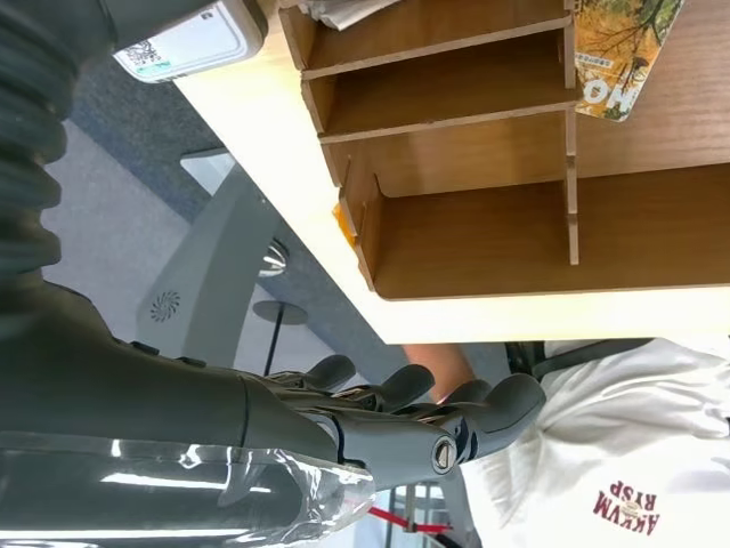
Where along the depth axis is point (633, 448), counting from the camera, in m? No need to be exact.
about 0.70 m
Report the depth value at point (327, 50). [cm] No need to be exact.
about 19 cm
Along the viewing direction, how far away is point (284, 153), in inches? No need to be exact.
about 14 in
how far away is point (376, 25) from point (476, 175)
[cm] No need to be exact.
about 9 cm
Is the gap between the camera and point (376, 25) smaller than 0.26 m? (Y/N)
Y
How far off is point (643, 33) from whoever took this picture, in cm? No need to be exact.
about 19 cm
